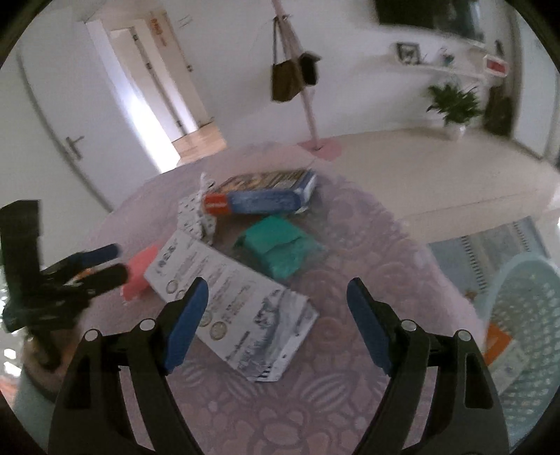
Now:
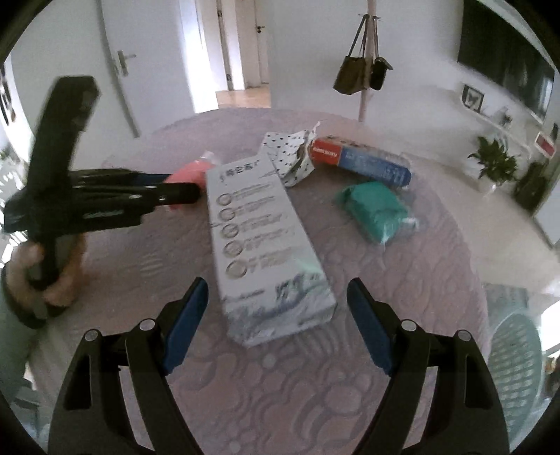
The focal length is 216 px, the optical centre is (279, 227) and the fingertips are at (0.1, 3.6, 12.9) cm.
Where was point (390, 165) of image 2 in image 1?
[275, 194]
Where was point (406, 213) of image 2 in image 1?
[306, 239]
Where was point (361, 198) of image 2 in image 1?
[252, 243]
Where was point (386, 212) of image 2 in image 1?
[280, 248]
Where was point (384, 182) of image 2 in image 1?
[278, 213]
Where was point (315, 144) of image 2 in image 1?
[206, 200]
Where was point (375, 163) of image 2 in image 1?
[259, 199]
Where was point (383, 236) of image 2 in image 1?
[283, 274]
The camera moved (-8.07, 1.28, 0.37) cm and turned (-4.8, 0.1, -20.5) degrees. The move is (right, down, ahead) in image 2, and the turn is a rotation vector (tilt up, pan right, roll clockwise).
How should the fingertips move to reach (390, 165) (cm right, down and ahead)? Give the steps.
Match in image 1: (275, 194)
Lens distortion: too large to triangulate
Estimated depth ~ 15.3 cm
Right of the camera ~ 8.9 cm
Down from the camera ~ -5.1 cm
From the fingertips = (right, down, depth) - fingertips = (8.9, -5.1, 15.3) - (0.1, 3.6, 12.9) = (8.8, -8.7, 2.4) cm
Between the fingers? no
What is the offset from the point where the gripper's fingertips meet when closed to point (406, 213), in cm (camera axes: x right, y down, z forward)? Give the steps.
Match in image 1: (306, 239)
Lens distortion: too large to triangulate
Estimated depth ~ 14.6 cm
Right of the camera ~ 9.8 cm
Down from the camera ~ -1.1 cm
From the fingertips = (right, down, depth) - fingertips = (9.8, -1.1, 14.6) - (0.1, 3.6, 12.9) = (9.7, -4.7, 1.7) cm
Between the fingers? no
